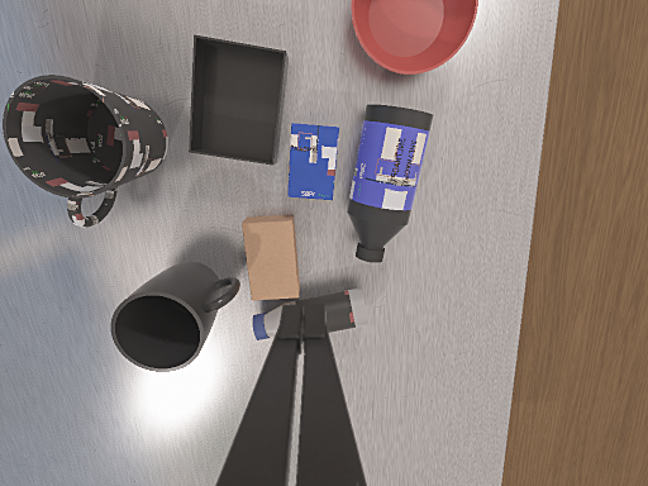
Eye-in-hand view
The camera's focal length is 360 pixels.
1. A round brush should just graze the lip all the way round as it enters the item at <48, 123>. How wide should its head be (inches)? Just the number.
3.5
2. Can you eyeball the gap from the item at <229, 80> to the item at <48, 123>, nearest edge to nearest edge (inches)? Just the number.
1.2
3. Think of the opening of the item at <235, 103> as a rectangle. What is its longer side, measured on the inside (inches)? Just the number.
3.9
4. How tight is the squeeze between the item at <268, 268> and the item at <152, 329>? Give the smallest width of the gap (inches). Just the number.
0.4
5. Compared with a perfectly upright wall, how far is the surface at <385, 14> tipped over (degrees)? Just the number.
90
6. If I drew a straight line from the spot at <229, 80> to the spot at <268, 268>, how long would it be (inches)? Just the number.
7.8
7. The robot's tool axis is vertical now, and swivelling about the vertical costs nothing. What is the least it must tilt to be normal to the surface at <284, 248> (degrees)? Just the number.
0
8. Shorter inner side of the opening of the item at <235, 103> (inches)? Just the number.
3.1
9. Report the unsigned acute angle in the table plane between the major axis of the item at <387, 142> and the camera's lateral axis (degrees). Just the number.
81
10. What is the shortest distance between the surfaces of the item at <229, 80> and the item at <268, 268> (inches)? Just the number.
2.3
